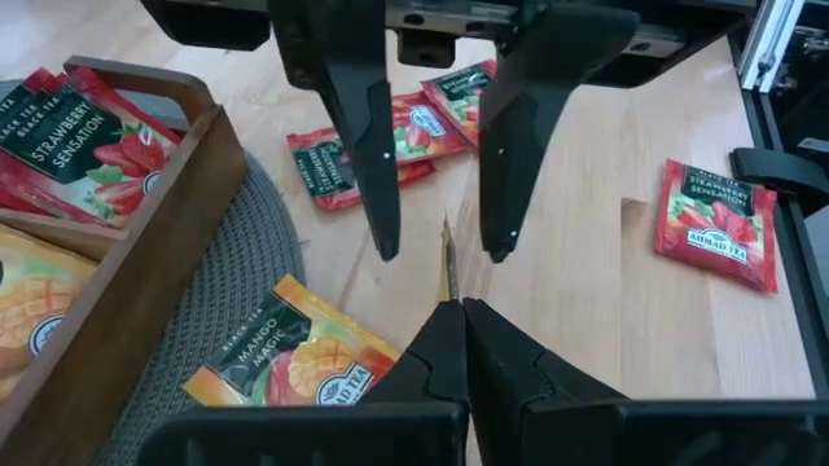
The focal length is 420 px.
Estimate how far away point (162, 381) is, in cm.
18.6
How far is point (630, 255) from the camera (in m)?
0.233
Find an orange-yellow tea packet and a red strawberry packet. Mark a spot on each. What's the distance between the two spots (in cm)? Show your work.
Orange-yellow tea packet: at (301, 357), depth ≈ 18.9 cm
Red strawberry packet: at (715, 220), depth ≈ 24.2 cm
Offset across the image ≈ 23.5 cm
Depth offset = 24.2 - 18.9 = 5.3 cm
Distance = √(offset across the image² + depth offset²) = √(23.5² + 5.3²) = 24.1 cm
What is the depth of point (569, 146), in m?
0.277
